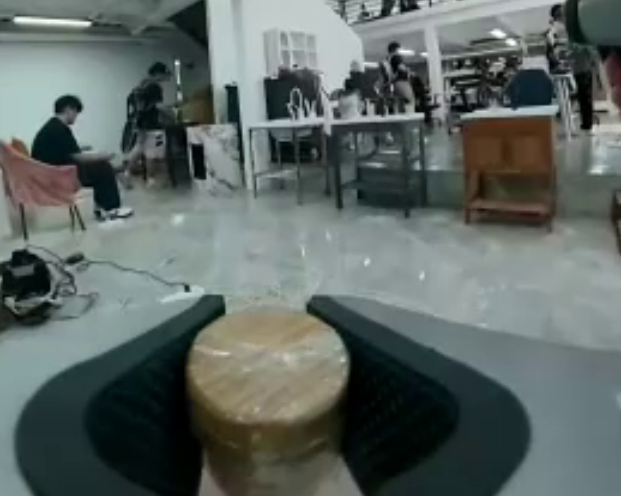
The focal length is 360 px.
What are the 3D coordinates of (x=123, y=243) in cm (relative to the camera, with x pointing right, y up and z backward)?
(-142.3, -2.5, -262.0)

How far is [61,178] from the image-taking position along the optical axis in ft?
8.692

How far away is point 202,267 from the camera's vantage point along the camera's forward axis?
87.58 inches

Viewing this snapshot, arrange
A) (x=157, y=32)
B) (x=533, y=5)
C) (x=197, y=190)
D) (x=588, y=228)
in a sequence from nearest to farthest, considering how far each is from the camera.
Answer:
(x=588, y=228), (x=197, y=190), (x=157, y=32), (x=533, y=5)

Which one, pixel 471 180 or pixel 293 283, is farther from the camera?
pixel 471 180

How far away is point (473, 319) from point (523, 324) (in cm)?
20.5

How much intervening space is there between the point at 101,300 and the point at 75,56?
4.738 m

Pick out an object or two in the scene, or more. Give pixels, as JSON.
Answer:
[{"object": "short cylindrical wooden handle peg", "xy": [269, 394]}]

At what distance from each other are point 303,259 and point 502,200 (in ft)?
5.090

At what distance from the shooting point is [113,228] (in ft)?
9.703

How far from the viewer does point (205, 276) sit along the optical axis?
2.097 metres

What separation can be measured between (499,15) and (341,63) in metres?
4.049

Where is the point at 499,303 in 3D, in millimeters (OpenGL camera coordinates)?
(848, -280, -1646)

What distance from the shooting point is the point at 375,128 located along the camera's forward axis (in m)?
2.801

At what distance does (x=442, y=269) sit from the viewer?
6.663ft

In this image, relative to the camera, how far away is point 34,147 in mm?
2552

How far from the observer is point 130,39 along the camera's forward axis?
15.694 feet

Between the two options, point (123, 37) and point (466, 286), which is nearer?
point (466, 286)
